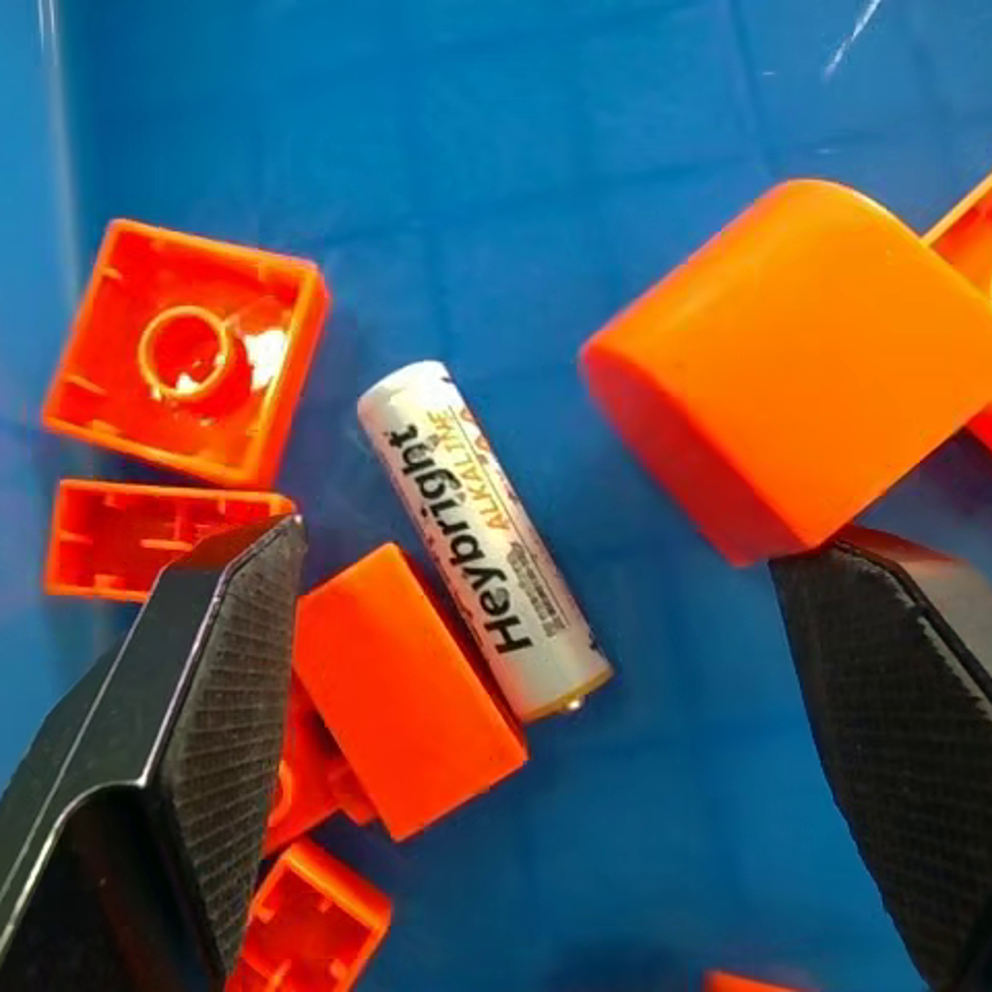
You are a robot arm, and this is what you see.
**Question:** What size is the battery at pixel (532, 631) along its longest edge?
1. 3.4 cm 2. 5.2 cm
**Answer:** 2

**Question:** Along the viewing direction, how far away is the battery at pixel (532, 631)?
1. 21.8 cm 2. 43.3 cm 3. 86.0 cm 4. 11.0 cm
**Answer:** 4

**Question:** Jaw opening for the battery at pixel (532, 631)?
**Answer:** 1.4 cm.

